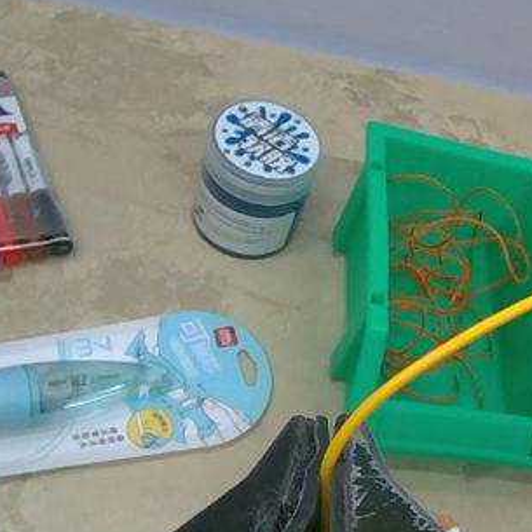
[request] Suppose a robot must pull the blister-packed correction tape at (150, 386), not push it, so it lines up with the image centre. Which side of the blister-packed correction tape should the gripper hold, left or right?
[reply] right
[request] Sliding the blister-packed correction tape straight sideways out of the frame, which way is the longer trip, right or left?
[reply] right
